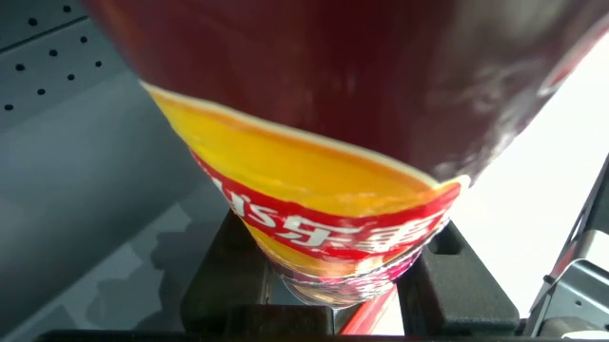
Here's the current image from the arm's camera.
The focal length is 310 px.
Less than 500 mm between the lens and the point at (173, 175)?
Yes
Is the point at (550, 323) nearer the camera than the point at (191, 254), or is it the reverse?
The point at (191, 254)
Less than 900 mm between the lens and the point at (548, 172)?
Yes
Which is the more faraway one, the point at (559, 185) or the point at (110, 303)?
The point at (559, 185)
